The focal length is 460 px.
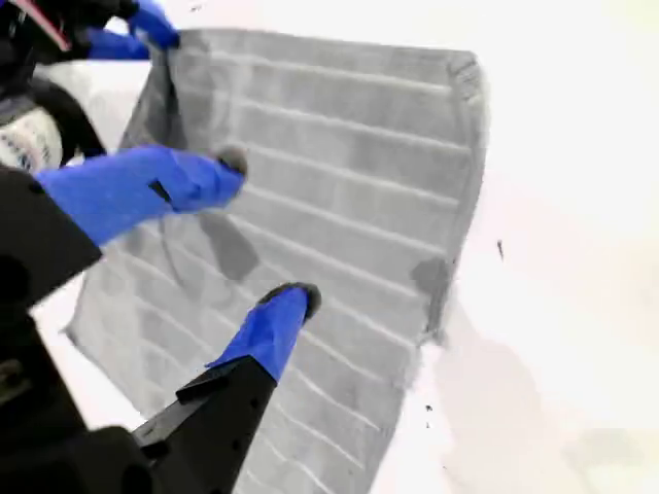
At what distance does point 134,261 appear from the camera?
37.5 centimetres

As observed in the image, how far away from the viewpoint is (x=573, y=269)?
20.0 centimetres

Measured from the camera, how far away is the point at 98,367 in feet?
1.347

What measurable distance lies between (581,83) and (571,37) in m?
0.020

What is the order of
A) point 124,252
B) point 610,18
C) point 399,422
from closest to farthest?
point 610,18 → point 399,422 → point 124,252

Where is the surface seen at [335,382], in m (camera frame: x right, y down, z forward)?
(0.001, 0.078, 0.268)

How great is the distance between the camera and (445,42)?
0.230 meters

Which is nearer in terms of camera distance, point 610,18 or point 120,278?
point 610,18

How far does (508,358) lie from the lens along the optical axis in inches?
8.49

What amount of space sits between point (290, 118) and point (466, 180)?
0.380ft

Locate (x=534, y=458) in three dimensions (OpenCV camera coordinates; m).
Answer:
(0.090, 0.095, 0.209)

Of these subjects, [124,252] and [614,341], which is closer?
[614,341]

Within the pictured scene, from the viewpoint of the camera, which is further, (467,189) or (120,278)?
(120,278)

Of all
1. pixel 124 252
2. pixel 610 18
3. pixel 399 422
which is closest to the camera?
pixel 610 18

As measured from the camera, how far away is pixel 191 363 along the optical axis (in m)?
0.333

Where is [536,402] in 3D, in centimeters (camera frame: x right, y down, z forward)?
(9.1, 7.0, 20.9)

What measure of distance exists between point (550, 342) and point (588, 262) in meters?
0.038

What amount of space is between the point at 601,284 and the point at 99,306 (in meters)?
0.380

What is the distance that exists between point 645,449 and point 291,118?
23.7 cm

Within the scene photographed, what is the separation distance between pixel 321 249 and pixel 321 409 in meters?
0.094

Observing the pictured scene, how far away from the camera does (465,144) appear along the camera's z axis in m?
0.221

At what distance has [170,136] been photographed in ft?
1.152

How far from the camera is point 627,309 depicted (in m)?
0.189
